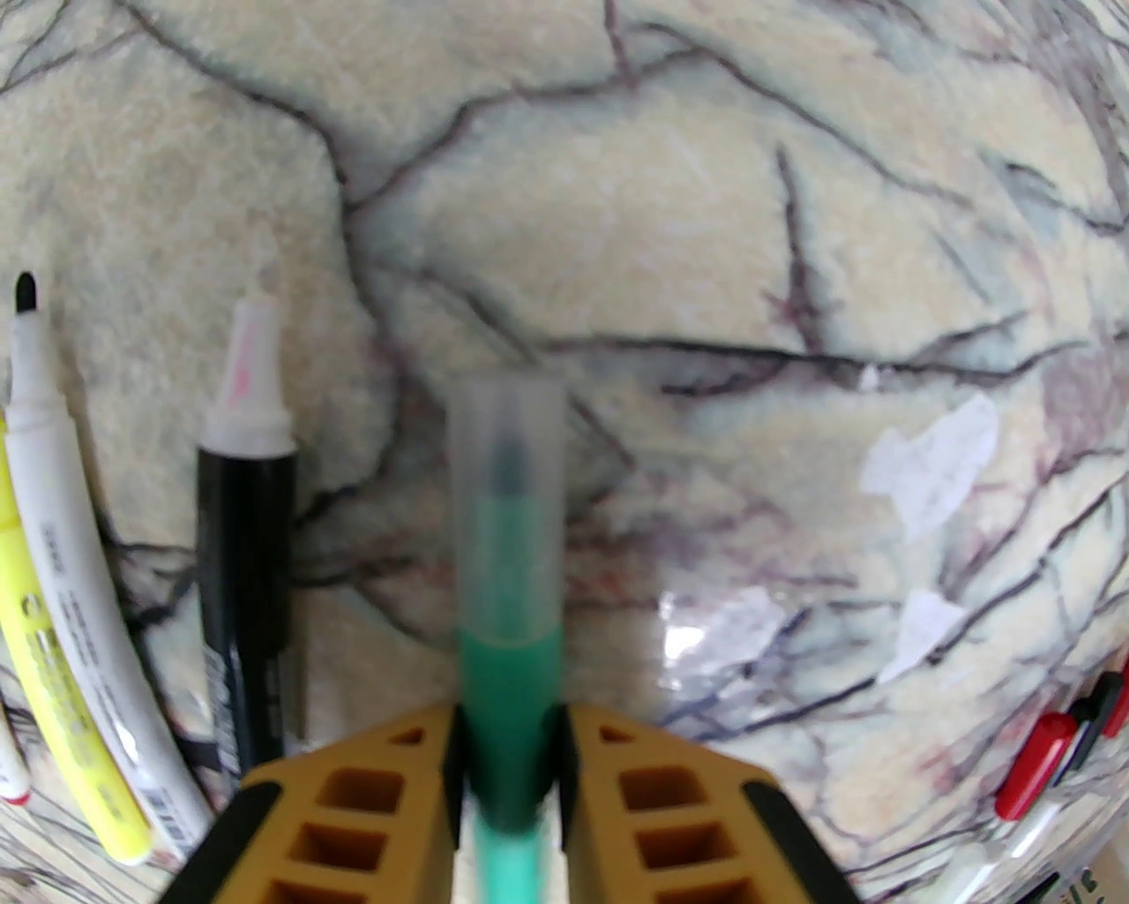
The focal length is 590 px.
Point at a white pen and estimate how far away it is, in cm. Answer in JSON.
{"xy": [45, 463], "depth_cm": 7.2}
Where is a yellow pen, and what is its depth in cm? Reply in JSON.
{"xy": [95, 783], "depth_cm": 8.6}
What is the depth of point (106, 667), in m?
0.08
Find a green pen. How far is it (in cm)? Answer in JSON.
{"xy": [507, 418], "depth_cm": 7.4}
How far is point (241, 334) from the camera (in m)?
0.08
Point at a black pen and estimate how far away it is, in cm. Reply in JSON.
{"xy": [244, 466], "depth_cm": 6.9}
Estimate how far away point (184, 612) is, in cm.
8.9
